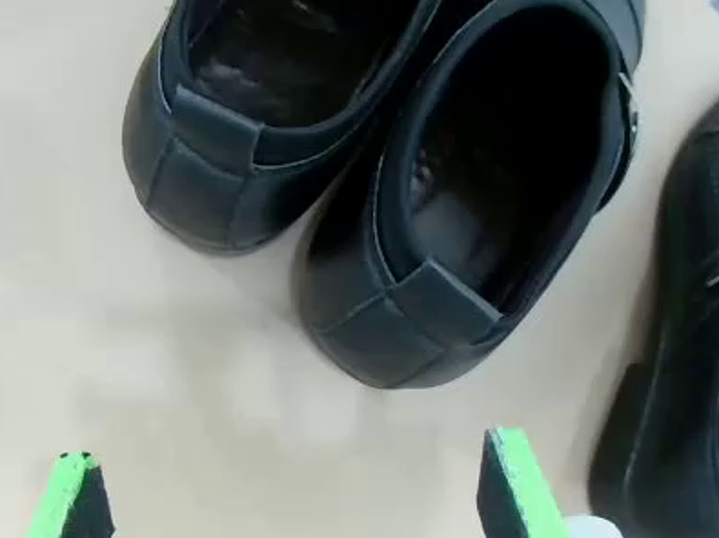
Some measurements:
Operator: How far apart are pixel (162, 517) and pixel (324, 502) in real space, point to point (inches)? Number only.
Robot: 2.4
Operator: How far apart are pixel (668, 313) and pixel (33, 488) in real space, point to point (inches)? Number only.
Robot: 10.5
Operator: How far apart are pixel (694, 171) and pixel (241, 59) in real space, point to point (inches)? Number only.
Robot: 8.4
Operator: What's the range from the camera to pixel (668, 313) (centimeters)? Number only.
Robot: 26.5
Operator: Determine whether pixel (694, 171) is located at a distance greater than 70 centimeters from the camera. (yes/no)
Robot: no
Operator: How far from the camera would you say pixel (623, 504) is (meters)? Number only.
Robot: 0.246
